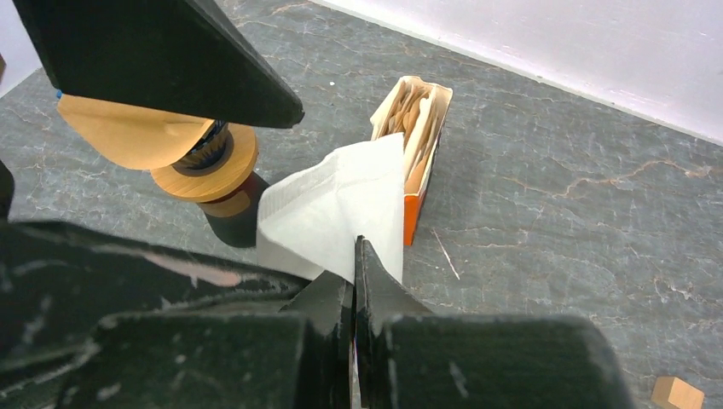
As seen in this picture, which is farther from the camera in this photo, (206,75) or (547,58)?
(547,58)

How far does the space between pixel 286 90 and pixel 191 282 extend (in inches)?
3.15

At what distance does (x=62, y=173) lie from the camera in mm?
516

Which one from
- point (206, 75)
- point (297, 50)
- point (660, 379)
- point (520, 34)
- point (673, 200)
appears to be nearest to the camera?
point (206, 75)

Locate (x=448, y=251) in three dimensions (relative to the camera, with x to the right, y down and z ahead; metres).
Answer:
(0.105, 0.054, 0.434)

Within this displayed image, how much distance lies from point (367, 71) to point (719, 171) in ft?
1.589

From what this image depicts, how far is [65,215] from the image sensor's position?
1.587 feet

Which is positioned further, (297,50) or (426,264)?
(297,50)

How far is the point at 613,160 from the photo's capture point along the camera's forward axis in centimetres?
47.6

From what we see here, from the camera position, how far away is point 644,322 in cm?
38.7

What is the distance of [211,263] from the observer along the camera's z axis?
2.91 inches

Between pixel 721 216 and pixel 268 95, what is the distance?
21.96 inches

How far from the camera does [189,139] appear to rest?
0.292 m

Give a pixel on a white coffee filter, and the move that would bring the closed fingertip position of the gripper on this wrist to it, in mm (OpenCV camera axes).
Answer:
[341, 201], offset (-5, -18, -11)

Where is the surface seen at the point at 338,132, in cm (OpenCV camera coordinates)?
(-3.1, -10.4, 52.1)

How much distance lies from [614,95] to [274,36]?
0.532 meters

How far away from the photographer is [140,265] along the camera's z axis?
62mm

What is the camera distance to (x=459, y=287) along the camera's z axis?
0.415m
